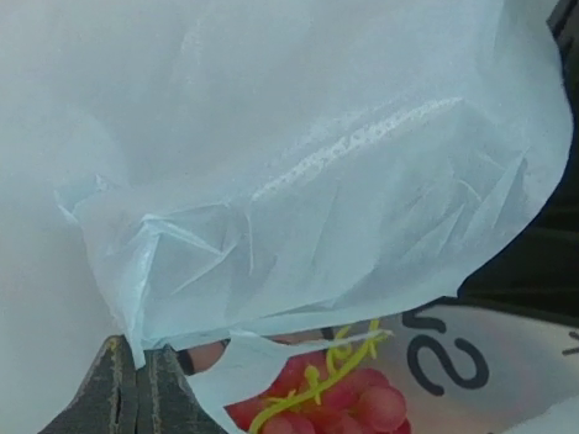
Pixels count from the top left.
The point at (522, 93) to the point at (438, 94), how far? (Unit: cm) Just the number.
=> 1.7
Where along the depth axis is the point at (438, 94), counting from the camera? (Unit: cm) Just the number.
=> 14.9
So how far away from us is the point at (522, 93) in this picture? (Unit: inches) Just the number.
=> 6.1
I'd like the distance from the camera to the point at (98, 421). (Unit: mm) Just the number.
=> 100
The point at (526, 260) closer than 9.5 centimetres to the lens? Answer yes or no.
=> No.
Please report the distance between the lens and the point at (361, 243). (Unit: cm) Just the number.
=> 15.2
